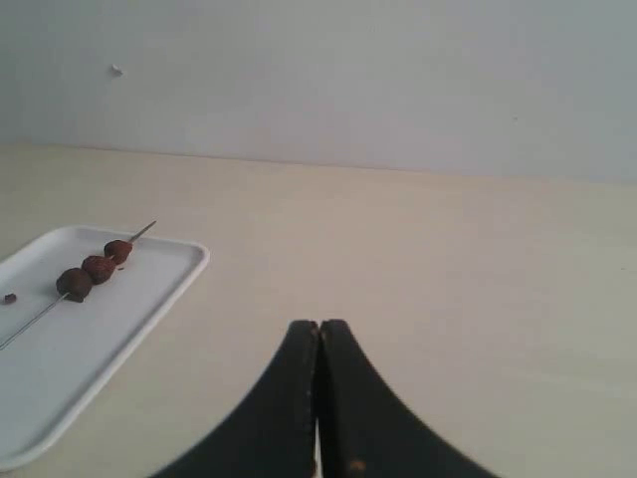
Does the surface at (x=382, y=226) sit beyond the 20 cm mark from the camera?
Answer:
Yes
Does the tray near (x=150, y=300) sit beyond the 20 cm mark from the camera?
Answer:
Yes
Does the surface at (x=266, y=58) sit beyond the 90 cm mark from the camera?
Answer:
No
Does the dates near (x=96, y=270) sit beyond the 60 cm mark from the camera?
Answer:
No
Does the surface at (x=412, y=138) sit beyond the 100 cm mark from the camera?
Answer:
No
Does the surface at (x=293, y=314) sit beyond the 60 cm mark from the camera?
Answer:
No
